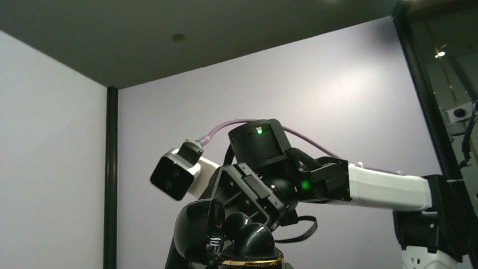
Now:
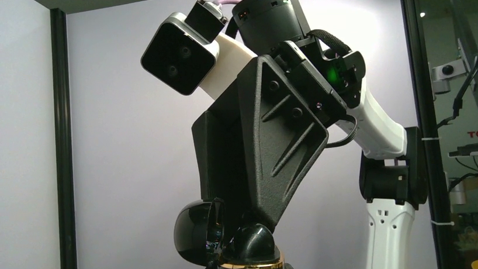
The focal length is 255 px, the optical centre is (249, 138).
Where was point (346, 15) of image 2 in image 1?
[354, 71]
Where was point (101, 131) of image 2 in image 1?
[142, 187]
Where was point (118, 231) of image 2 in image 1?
out of view
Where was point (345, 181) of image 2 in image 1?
[371, 227]
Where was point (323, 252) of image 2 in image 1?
out of view
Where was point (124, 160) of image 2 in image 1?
[162, 212]
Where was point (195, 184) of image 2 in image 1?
hidden
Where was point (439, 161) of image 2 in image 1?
[468, 203]
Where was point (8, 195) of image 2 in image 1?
[66, 247]
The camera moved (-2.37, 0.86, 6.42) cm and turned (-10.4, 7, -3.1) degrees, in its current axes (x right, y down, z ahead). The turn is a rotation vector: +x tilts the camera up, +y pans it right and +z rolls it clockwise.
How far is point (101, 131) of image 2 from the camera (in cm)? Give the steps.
In image 1: (142, 187)
Lens distortion: small
Corrected for the turn = (142, 187) rotated by (10.4, -7, 3.1) degrees = (104, 135)
Disparity in y = 135 − 131 = 4 px, too small to triangulate
Estimated depth ≈ 77.0 cm
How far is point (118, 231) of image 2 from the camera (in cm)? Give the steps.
In image 1: out of view, so can't triangulate
Estimated depth ≈ 75.1 cm
